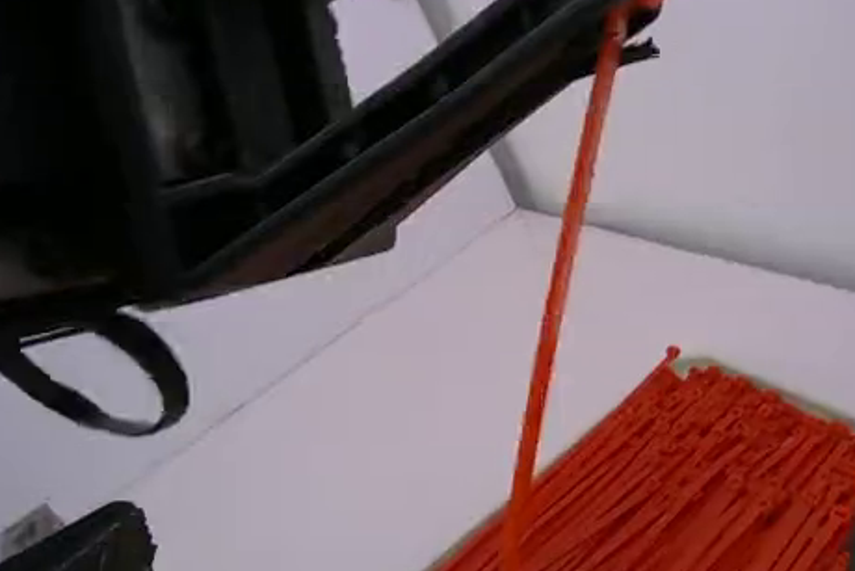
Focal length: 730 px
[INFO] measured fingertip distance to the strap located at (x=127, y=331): 75 millimeters.
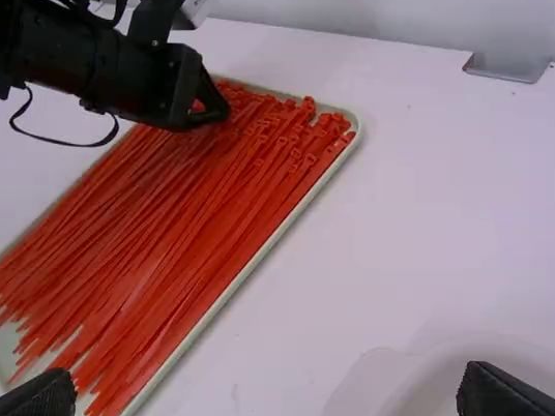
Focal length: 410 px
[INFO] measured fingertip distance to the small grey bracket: 401 millimeters.
